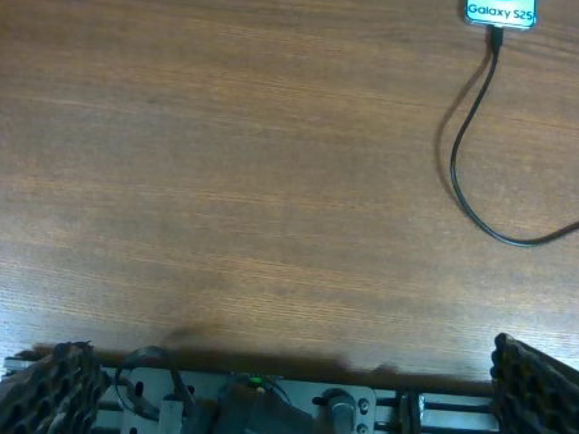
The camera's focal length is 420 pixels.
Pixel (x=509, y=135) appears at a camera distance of 39.3 cm.
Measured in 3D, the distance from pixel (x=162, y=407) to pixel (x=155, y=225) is 14.9 cm.
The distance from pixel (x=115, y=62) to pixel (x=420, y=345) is 37.6 cm.
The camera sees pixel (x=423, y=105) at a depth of 39.1 cm.
